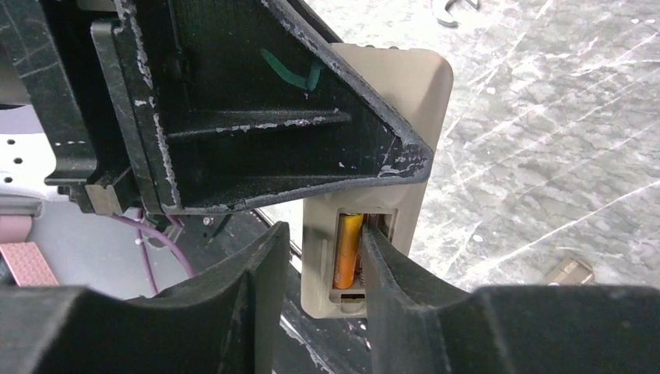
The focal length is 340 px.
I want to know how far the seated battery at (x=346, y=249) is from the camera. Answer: ~14.0 centimeters
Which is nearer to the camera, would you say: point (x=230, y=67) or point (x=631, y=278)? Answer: point (x=230, y=67)
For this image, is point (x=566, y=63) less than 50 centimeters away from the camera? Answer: yep
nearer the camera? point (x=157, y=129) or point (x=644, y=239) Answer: point (x=157, y=129)
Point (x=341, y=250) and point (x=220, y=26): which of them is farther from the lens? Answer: point (x=341, y=250)
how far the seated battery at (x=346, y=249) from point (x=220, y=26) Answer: ~9.4 centimeters
